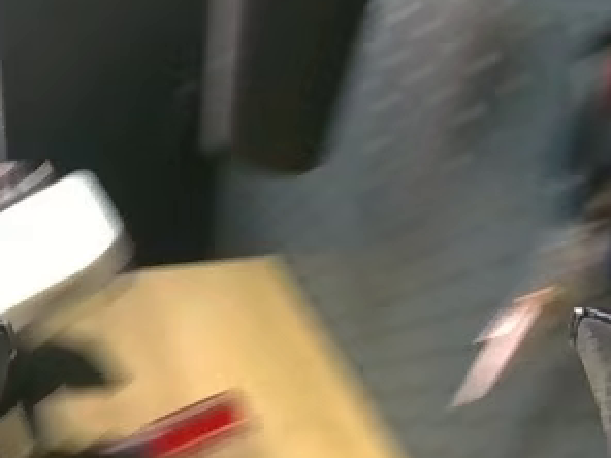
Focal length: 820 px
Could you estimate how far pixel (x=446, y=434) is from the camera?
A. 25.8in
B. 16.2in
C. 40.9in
B.
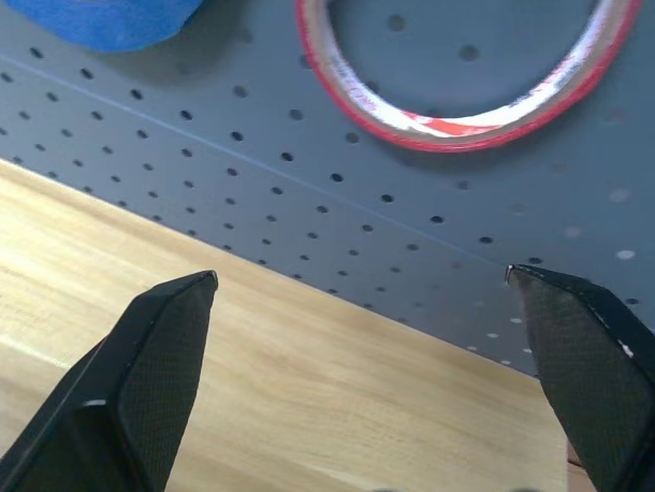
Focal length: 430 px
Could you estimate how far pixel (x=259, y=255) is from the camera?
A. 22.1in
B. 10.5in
B.
